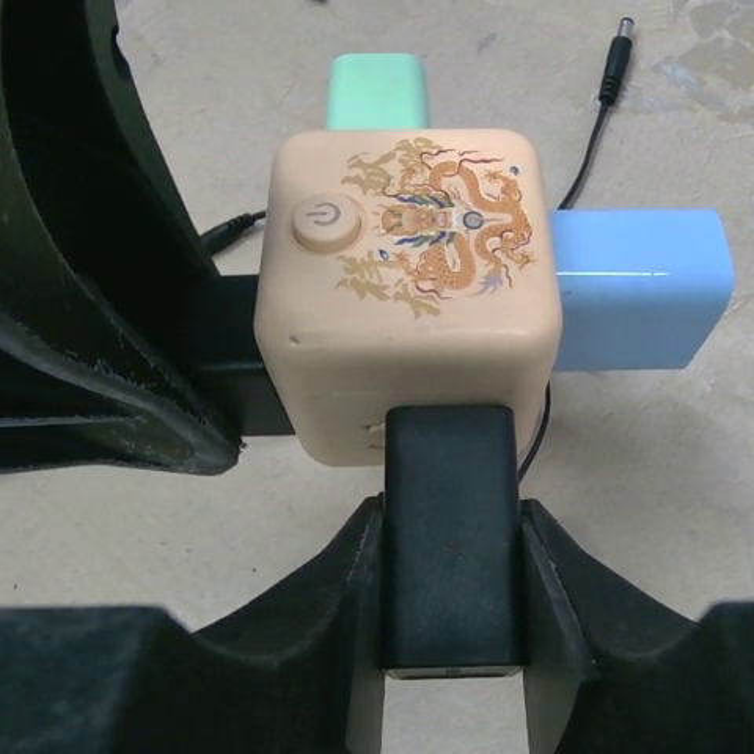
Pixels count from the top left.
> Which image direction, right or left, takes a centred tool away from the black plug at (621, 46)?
Left
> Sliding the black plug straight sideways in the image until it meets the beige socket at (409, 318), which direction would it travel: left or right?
Left
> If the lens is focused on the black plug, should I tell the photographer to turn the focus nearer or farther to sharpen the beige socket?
Nearer
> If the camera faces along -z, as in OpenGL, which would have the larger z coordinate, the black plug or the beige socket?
The beige socket
